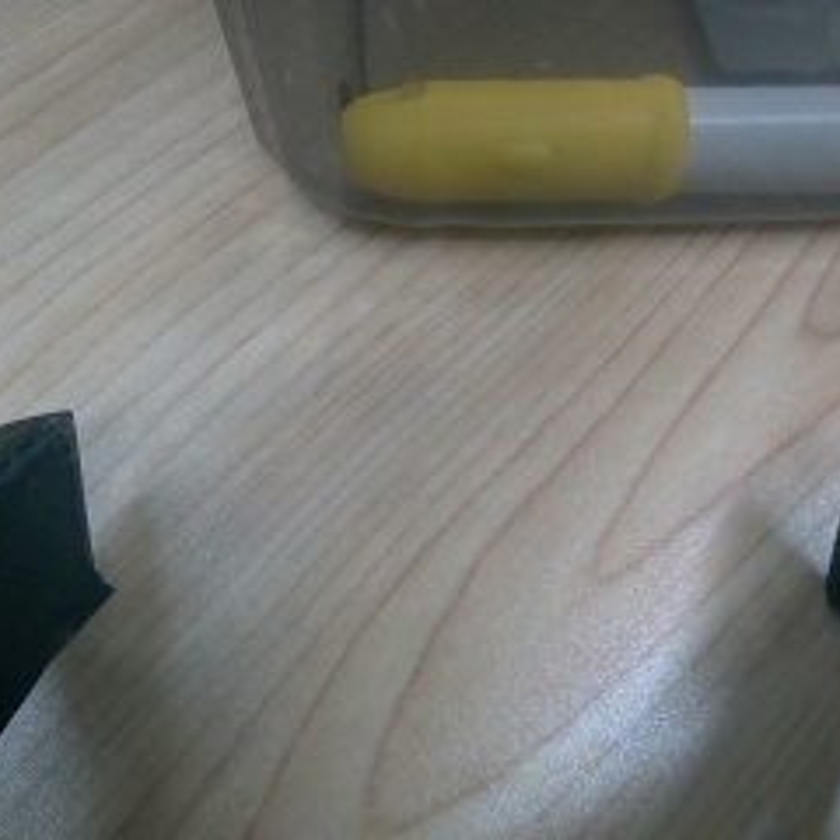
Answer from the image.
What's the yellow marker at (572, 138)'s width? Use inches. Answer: Around 0.6 inches
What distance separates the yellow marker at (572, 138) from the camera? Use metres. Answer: Around 0.102 metres
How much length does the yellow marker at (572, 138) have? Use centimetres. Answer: Around 4.7 centimetres
